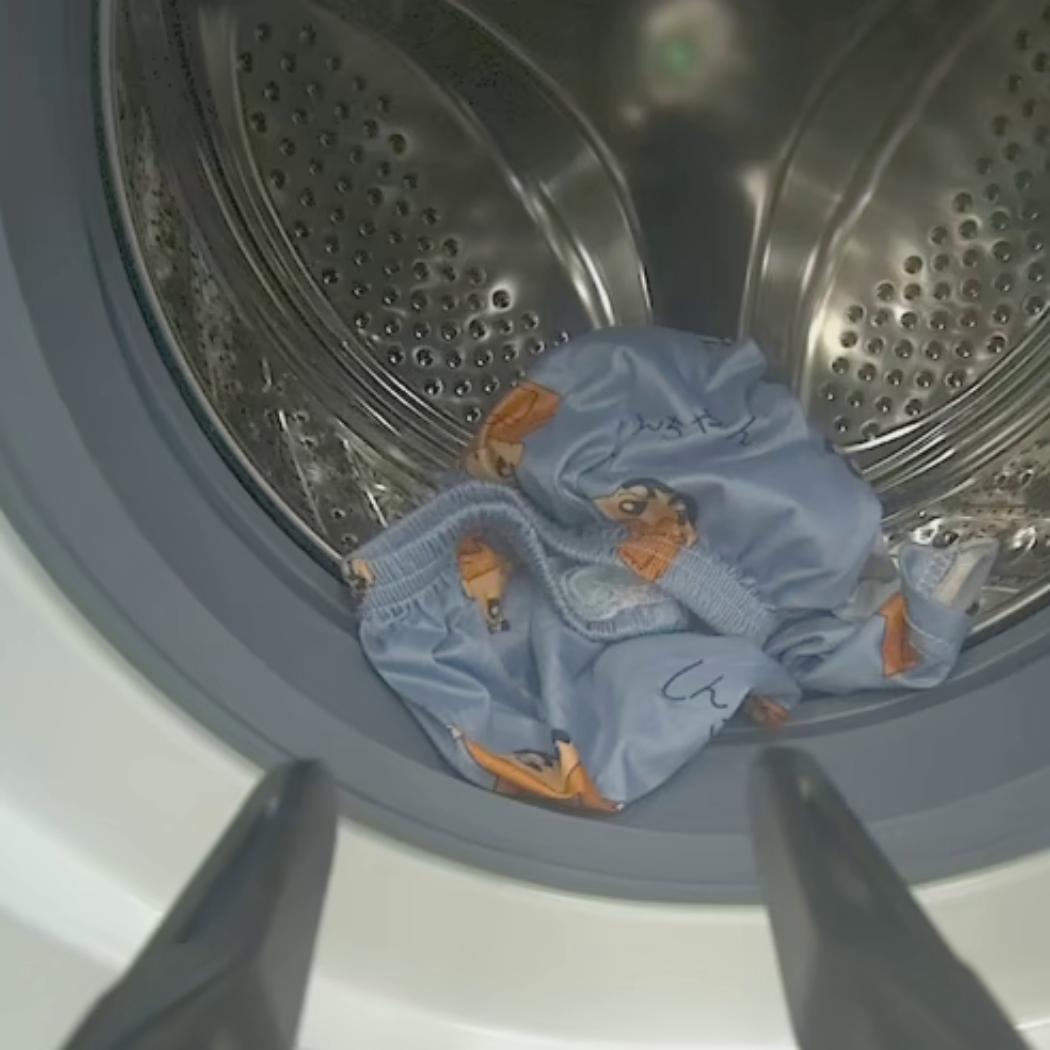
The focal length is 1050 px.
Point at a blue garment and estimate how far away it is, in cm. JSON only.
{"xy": [632, 583], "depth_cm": 32.3}
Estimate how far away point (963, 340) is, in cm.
55.8
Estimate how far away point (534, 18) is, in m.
0.469
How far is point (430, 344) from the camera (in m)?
0.578
